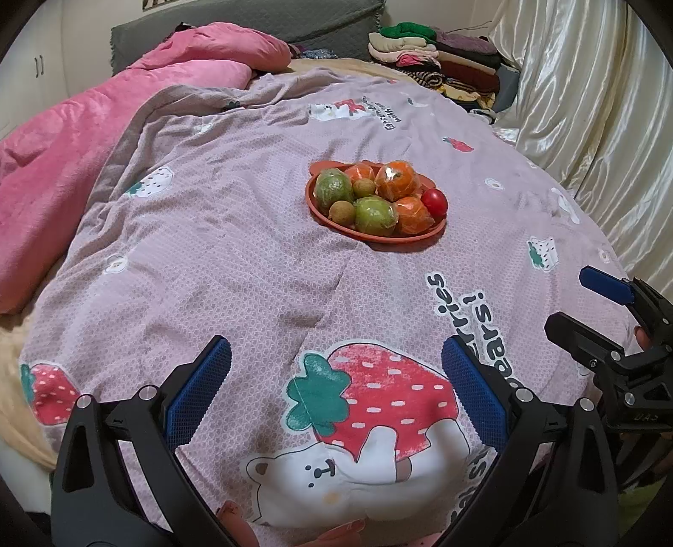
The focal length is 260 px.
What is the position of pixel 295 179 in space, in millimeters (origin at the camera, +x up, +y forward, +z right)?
(110, 291, -48)

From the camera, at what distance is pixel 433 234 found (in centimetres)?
24.6

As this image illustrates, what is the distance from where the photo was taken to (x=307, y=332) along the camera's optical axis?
7.21 inches

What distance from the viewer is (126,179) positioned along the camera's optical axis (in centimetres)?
24.7

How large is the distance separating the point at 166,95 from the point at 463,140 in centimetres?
56.8

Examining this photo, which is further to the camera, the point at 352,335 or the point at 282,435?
the point at 352,335

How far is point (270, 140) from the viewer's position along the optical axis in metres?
0.330

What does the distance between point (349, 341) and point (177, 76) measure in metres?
0.567

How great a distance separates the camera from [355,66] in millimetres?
1104

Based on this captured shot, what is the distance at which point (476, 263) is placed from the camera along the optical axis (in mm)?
237

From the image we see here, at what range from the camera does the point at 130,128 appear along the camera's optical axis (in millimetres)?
236

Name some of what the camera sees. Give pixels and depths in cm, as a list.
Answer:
- red tomato (435, 202): 25.6 cm
- orange plate (380, 237): 23.5 cm

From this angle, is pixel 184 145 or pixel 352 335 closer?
pixel 352 335

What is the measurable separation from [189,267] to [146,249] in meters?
0.067

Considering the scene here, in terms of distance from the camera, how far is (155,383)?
0.457 feet

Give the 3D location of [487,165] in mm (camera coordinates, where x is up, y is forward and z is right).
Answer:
(194, 387, 274)

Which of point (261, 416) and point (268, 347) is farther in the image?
point (268, 347)

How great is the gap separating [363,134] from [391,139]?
1.94 inches
